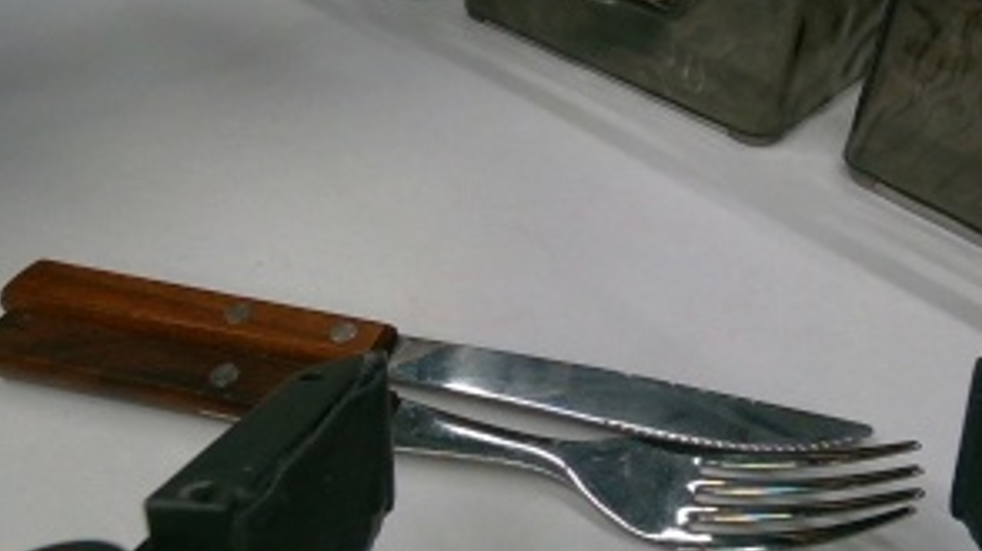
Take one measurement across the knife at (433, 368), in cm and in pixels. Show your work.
Real size ≈ 19.5 cm
Opposite edges: (3, 289), (844, 445)
Apparent size = √((844 − 3)² + (445 − 289)²) = 855 px
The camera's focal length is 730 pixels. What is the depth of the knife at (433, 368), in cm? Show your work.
Depth = focal length × real size / apparent size = 730 × 19.5 / 855 = 16.6 cm
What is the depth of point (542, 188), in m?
0.214
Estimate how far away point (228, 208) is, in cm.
20.9
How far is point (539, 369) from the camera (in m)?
0.161
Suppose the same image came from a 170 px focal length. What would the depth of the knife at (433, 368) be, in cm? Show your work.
Depth = focal length × real size / apparent size = 170 × 19.5 / 855 = 3.9 cm
